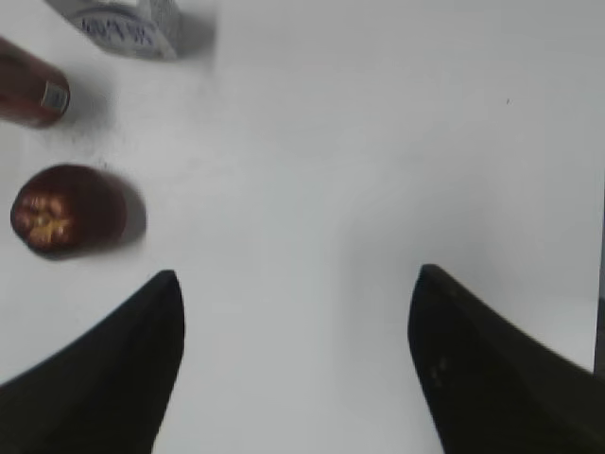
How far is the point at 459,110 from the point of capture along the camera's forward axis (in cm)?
36.9

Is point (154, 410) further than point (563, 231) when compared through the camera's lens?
No

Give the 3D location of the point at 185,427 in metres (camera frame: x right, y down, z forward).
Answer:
(-0.095, 0.174, 0.373)

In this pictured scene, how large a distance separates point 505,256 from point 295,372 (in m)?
0.190

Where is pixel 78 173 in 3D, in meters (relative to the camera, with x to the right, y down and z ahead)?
(-0.152, -0.024, 0.314)

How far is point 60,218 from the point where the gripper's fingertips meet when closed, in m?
0.233

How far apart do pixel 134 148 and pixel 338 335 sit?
22.2cm

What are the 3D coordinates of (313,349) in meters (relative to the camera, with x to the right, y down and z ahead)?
(0.007, 0.112, 0.372)

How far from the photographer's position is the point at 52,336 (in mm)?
372

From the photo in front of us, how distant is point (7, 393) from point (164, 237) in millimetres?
312

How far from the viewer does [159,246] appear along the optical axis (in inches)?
14.64

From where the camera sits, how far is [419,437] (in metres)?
0.372

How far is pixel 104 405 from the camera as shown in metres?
0.072

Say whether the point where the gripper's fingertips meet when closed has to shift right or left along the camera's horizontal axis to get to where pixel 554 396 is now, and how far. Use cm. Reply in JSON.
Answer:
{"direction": "right", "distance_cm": 3.7}

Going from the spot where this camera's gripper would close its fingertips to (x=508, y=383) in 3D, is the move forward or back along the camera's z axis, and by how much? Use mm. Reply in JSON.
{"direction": "back", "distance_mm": 47}

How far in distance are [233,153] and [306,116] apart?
65 millimetres

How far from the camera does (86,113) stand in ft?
1.229

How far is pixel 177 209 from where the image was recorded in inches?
14.65

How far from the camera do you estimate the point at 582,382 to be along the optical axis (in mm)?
72

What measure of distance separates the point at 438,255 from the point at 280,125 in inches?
6.44

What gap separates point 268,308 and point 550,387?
1.027 ft

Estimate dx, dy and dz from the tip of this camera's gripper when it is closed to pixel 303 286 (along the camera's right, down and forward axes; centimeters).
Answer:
(0.1, 3.6, 25.0)

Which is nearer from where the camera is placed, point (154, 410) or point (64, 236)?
point (154, 410)

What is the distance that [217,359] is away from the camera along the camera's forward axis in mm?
372
